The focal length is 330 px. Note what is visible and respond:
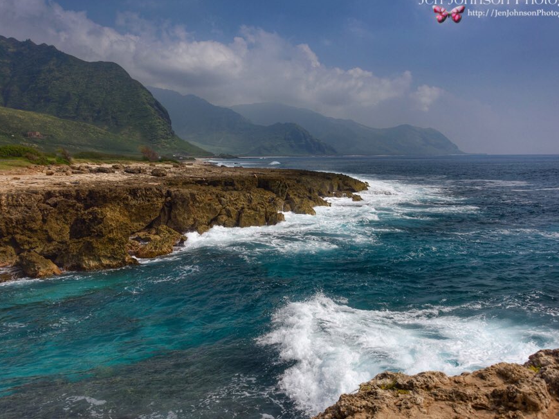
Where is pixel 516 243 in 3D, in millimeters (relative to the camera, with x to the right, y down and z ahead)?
(18288, 2661, 25113)

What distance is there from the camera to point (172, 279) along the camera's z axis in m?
18.3

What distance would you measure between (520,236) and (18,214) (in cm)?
3746

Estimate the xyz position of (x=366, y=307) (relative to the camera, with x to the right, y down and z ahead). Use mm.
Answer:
(3928, 4429, 14816)

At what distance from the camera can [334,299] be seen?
15837 millimetres

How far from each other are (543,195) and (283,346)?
59676 millimetres

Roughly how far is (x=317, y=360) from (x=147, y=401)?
522 centimetres

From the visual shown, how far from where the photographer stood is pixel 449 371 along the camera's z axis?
10038mm

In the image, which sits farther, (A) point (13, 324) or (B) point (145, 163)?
(B) point (145, 163)

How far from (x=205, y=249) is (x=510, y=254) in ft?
70.2

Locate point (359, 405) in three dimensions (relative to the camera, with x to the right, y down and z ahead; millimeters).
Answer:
(1517, 3686, 6191)

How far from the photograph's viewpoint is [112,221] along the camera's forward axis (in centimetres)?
2236

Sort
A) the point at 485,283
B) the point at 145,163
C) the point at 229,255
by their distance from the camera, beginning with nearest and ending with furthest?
1. the point at 485,283
2. the point at 229,255
3. the point at 145,163

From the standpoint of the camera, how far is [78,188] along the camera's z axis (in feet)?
86.1

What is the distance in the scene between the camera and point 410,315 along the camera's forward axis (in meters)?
13.9

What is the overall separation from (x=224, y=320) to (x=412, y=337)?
7493 millimetres

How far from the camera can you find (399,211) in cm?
3944

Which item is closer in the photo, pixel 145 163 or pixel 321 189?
pixel 321 189

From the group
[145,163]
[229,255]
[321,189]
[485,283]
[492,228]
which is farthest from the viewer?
[145,163]

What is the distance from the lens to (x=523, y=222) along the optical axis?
32807 mm

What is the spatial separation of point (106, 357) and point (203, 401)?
443cm

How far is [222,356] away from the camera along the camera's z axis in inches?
452
